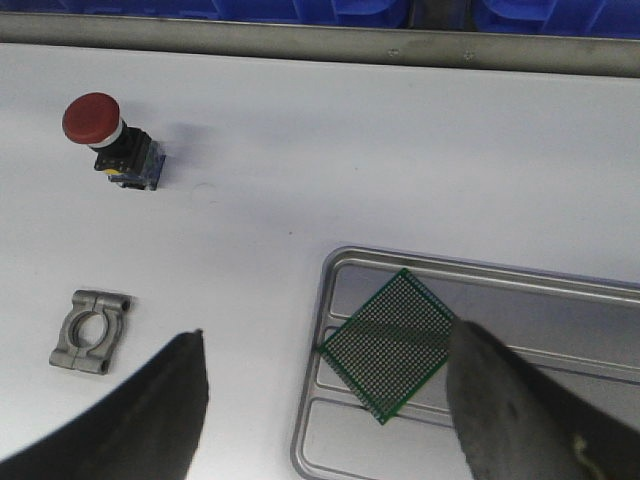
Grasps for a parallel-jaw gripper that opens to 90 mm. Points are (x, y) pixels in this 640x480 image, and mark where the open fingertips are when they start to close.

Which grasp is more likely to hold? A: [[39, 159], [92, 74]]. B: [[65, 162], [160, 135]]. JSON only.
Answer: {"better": "B", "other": "misses"}

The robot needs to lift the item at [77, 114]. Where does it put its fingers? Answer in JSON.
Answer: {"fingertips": [[79, 170], [146, 112]]}

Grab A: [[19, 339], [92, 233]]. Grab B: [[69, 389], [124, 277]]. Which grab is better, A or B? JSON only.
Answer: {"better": "B", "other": "misses"}

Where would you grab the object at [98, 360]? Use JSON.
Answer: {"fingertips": [[54, 325], [134, 338]]}

